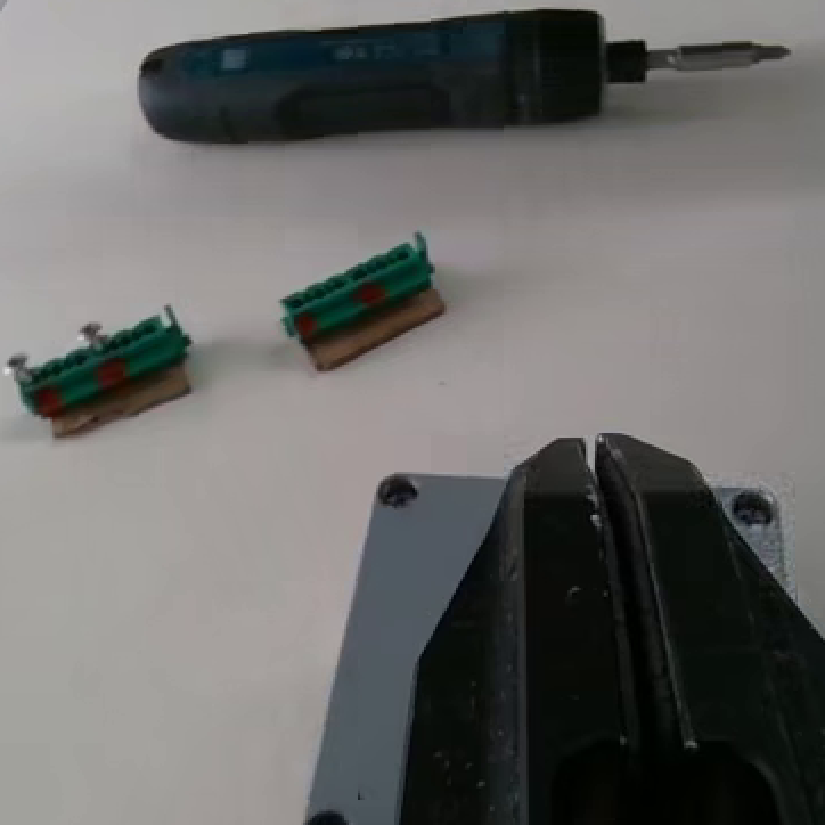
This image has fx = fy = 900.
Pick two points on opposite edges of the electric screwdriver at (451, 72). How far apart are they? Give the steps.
Real span ≈ 24.4 cm
Edges: (139, 95), (785, 49)
Span in the image = √((785 − 139)² + (95 − 49)²) = 648 px
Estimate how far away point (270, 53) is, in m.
0.319
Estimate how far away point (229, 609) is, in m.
0.225
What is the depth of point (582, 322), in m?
0.275
